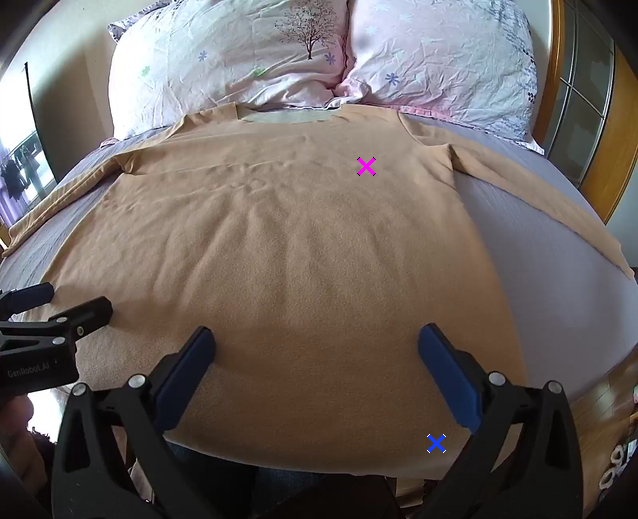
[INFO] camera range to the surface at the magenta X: 219 mm
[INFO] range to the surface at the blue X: 76 mm
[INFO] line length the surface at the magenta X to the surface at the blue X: 223 mm
